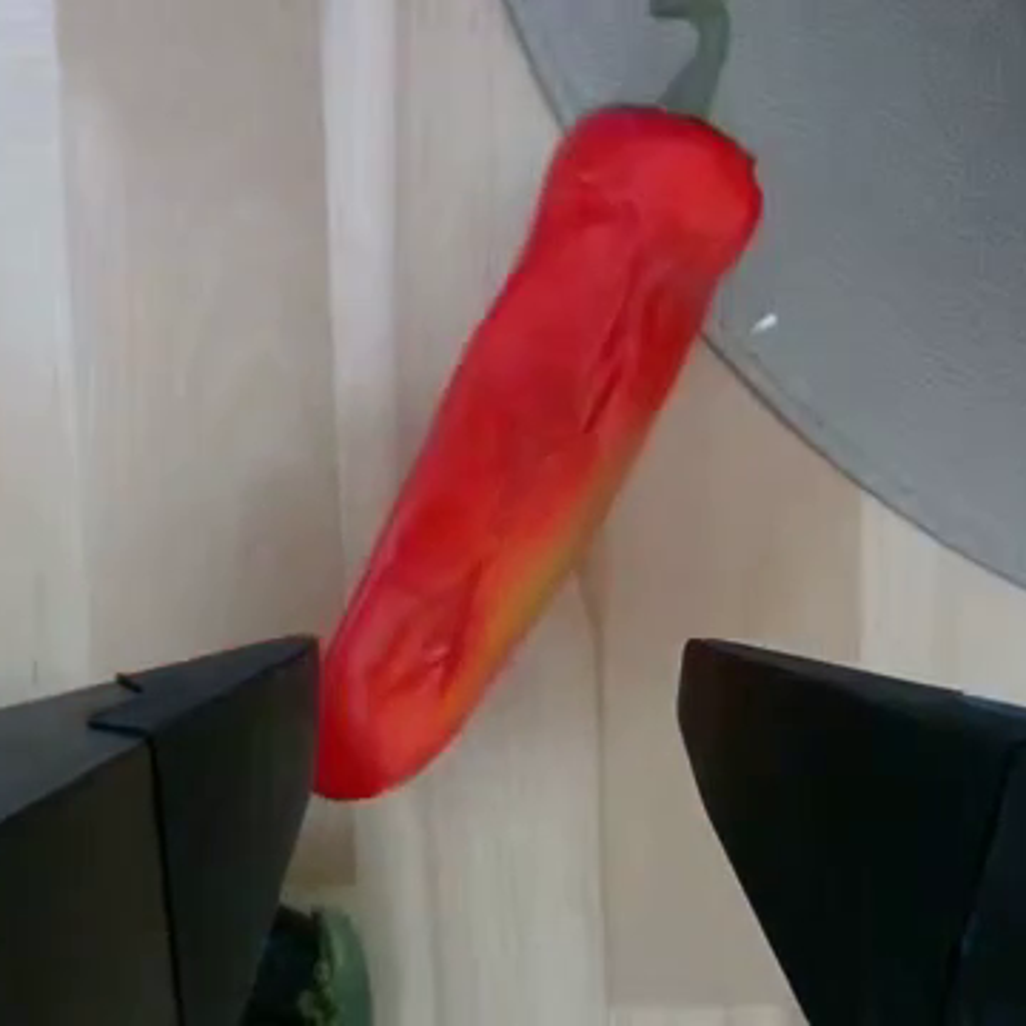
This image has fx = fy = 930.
The physical length of the red pepper located at (528, 443) comes to roughly 4.5 inches.
The range from the camera to the red pepper located at (528, 443) is 5.4 inches.
The width of the red pepper located at (528, 443) is 1.2 inches.
